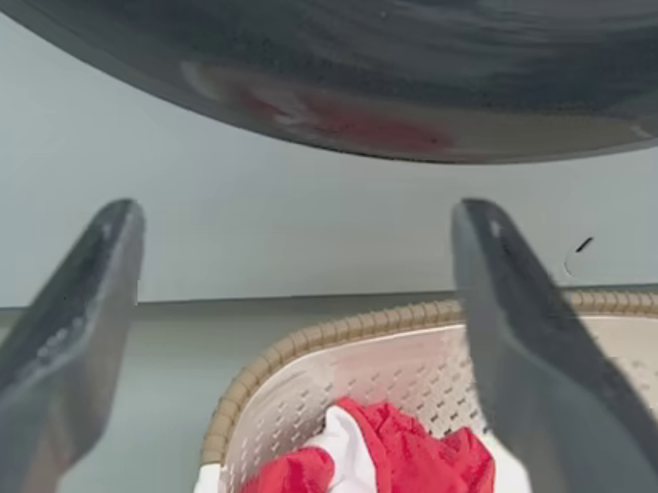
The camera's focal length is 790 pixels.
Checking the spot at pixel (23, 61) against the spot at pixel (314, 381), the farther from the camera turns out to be the spot at pixel (314, 381).
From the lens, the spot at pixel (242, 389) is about 14.1 inches away.
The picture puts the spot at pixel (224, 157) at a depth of 14.3 inches.
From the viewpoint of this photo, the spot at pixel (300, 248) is 17.6 inches away.
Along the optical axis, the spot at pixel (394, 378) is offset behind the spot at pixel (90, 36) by 7.0 inches.
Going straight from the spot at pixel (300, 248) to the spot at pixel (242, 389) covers 4.4 inches.
